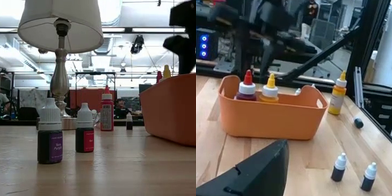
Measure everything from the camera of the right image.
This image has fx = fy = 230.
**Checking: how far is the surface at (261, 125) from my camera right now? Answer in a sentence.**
The distance from the camera to the surface at (261, 125) is 17.3 in.

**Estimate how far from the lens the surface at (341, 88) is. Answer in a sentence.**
The distance from the camera to the surface at (341, 88) is 24.5 in.

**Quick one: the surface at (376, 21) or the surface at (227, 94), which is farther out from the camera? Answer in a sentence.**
Comparing how far the surface at (227, 94) and the surface at (376, 21) are from the camera, the farther is the surface at (376, 21).

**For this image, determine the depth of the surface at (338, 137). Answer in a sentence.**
From the viewpoint of this photo, the surface at (338, 137) is 19.8 in away.

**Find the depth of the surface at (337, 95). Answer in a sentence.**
Along the camera's viewing axis, the surface at (337, 95) is 24.8 in out.

